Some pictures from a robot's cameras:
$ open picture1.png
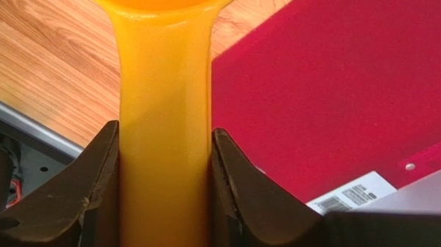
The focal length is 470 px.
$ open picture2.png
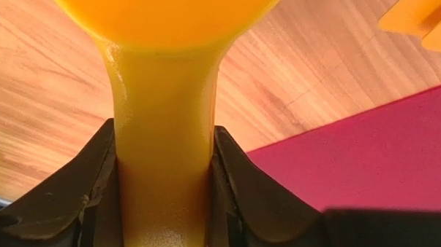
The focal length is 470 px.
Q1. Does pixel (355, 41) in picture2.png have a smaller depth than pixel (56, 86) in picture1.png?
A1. Yep

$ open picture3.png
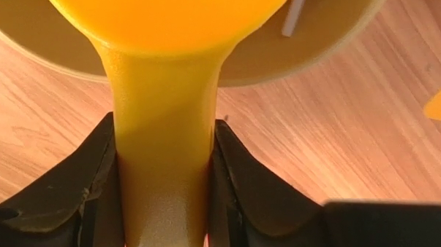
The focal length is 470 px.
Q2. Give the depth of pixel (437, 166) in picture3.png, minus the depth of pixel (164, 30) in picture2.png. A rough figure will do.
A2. 6 inches

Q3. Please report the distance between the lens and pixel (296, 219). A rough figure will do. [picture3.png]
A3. 3 inches

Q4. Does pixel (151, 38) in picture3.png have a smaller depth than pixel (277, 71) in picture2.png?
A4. Yep

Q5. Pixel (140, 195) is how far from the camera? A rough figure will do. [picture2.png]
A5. 4 inches

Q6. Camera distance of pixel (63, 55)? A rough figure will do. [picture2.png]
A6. 9 inches

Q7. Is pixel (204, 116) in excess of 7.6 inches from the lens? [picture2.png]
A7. Nope

